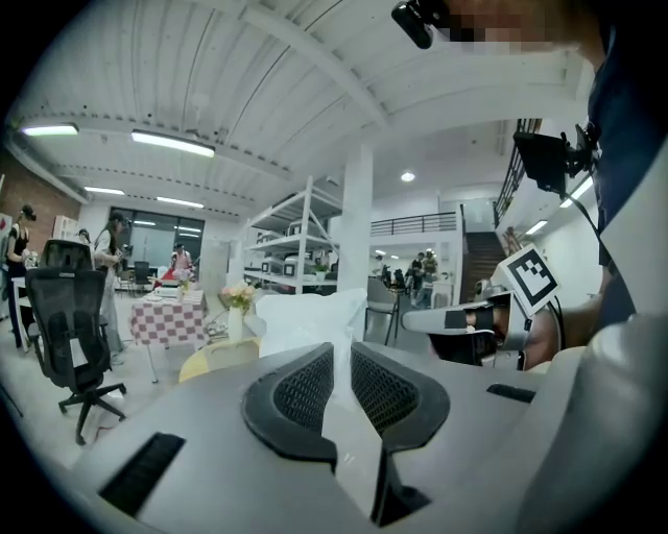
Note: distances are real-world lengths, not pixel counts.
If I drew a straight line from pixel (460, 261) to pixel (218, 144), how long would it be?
435.1 cm.
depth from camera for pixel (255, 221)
240.0 cm.
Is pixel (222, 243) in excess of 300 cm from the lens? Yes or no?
Yes.
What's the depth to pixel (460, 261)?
237.6 cm.
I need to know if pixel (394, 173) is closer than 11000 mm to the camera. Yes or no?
Yes.
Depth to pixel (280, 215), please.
206.2 cm.
